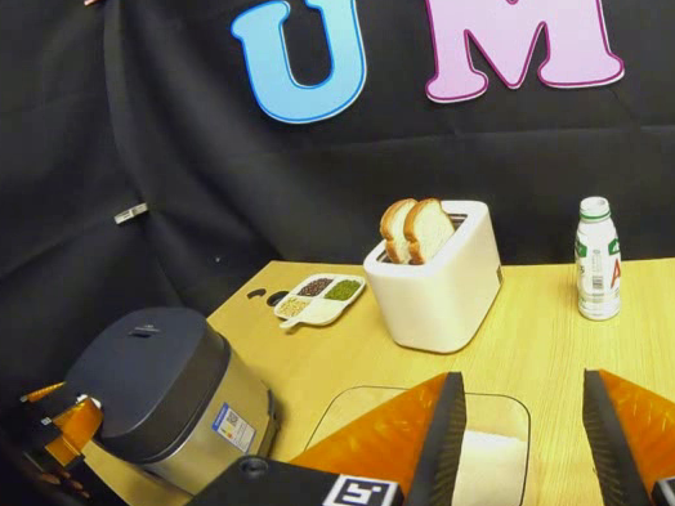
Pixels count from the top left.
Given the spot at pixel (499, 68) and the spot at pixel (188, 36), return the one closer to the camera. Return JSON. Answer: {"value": "spot at pixel (499, 68)"}
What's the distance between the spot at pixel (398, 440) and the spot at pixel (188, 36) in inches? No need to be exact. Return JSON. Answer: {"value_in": 42}
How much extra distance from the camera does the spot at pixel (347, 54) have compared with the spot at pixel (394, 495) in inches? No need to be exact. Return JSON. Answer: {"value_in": 26}
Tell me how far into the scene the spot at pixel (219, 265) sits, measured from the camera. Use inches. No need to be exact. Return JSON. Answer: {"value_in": 44}
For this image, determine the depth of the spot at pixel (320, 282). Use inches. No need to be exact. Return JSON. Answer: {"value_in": 34}
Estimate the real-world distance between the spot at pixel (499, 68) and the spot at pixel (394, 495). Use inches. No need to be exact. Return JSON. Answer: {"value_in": 30}
